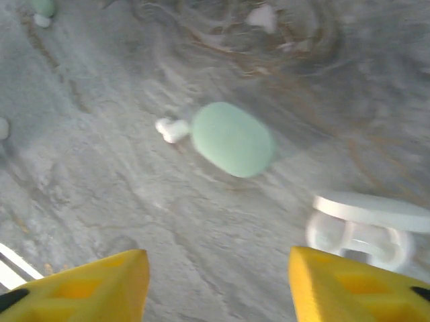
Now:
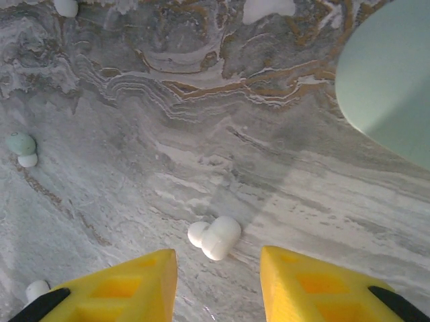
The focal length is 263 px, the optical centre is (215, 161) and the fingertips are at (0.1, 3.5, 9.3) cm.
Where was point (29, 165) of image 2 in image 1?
[41, 25]
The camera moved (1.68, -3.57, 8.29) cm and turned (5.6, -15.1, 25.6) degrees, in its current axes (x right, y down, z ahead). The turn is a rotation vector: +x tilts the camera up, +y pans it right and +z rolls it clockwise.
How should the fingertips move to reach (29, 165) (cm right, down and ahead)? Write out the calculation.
Same point in image 1: (41, 25)
Lens distortion: small
With the camera's turn undone = (41, 25) rotated by (-5.6, 15.1, -25.6) degrees = (101, 131)
Parallax in x = 101 - 29 = 72 px
Pixels from centre = 101 - 215 = -114 px
Depth = (focal length · move right - pixels from centre · move ahead) / parallax = (263 · 1.68 - (-114) · 8.29) / 72 = (441.84 - (-945.06)) / 72 = 1386.9 / 72 = 19.3 cm
Right of the camera ≈ -13.9 cm
Down from the camera ≈ 0.3 cm
Offset = (right, down, depth) - fingertips = (-13.9, 0.3, 19.3) - (0.1, 3.5, 9.3) = (-14.0, -3.2, 10.0) cm
If I closed now, would that point be between the fingertips? no
